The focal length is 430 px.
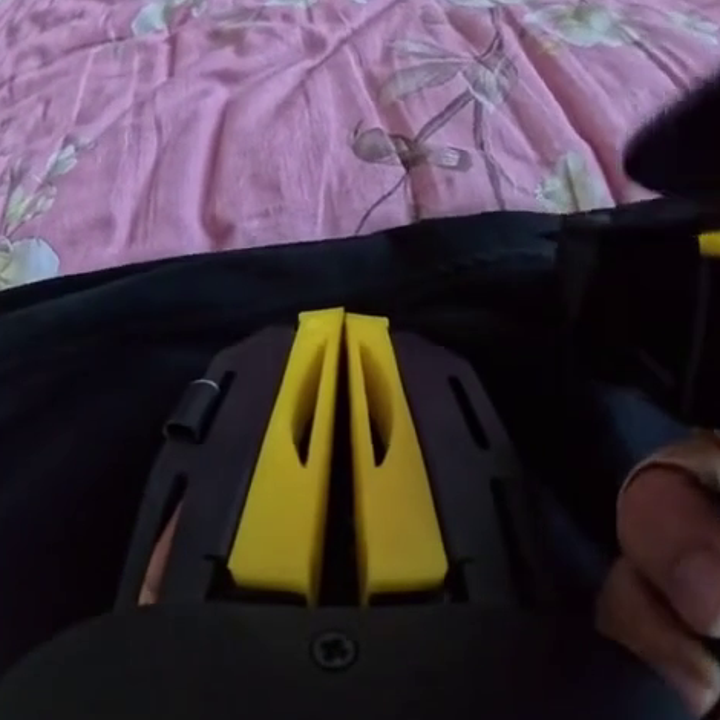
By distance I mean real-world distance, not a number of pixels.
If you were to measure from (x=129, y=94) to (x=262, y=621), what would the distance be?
368mm

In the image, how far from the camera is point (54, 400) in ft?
0.60

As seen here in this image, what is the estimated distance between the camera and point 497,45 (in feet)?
0.81

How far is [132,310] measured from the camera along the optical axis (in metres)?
0.19

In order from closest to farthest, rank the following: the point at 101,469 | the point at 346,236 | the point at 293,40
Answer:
the point at 101,469
the point at 346,236
the point at 293,40

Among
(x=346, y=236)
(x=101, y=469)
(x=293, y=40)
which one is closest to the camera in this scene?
(x=101, y=469)

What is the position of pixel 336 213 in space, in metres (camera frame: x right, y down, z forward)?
(-0.012, -0.076, 0.217)

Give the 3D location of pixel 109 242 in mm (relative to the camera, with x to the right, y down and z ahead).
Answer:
(-150, -67, 226)

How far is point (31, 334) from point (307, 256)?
0.520 feet

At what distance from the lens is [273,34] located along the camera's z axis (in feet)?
0.90

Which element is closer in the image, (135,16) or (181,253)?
(181,253)

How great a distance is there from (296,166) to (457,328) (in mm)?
134

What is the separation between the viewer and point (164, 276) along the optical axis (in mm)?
190

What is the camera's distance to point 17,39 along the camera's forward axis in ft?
1.09

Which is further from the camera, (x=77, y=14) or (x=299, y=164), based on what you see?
(x=77, y=14)

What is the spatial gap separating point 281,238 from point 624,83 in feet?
0.82

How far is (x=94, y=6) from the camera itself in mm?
323

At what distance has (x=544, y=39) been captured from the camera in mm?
240

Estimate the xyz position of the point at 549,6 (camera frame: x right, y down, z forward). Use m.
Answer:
(0.155, -0.277, 0.252)

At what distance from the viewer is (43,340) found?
19.2cm

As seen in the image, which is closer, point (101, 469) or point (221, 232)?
point (101, 469)

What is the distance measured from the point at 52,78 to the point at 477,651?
497 mm

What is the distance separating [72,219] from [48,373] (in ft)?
0.35
